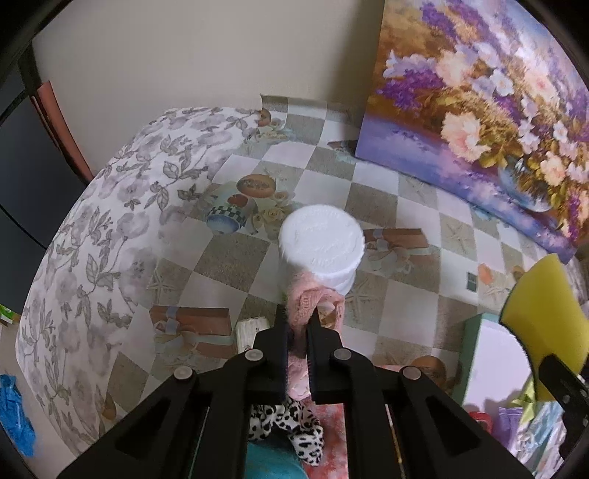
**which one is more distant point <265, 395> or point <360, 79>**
Point <360, 79>.

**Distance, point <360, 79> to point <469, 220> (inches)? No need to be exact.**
12 in.

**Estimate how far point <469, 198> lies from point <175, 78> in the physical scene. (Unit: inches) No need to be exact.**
26 in.

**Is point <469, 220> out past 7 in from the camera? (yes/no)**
Yes.

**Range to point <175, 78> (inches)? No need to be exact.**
14 in.

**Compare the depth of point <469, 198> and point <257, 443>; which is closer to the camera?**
Point <257, 443>.

